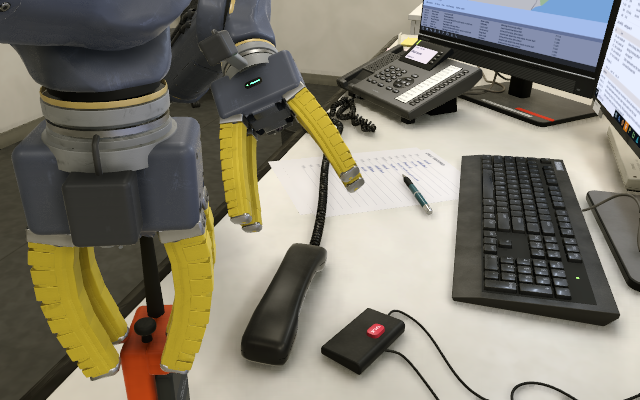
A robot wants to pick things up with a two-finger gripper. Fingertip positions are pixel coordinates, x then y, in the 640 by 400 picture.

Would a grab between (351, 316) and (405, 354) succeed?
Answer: Yes

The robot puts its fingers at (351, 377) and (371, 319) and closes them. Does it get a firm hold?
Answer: No

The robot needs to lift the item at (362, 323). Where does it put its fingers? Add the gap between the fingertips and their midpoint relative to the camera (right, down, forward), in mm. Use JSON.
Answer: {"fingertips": [[317, 340], [407, 352]], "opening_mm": 90, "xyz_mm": [42, 147, 550]}

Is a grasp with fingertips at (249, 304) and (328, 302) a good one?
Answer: Yes

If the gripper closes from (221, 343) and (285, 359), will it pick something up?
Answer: No

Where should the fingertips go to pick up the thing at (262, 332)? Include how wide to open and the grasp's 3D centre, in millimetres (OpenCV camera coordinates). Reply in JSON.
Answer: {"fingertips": [[257, 291], [321, 322]], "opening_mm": 89, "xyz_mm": [-34, 116, 597]}

